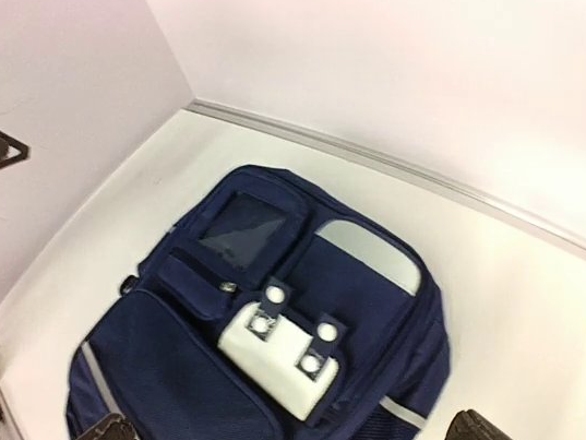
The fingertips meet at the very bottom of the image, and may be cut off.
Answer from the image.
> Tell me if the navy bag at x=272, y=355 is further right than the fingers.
No.
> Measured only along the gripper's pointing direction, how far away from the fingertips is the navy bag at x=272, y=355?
Roughly 18.6cm.
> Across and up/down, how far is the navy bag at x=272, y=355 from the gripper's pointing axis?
2.1cm to the left, then 14.1cm down.
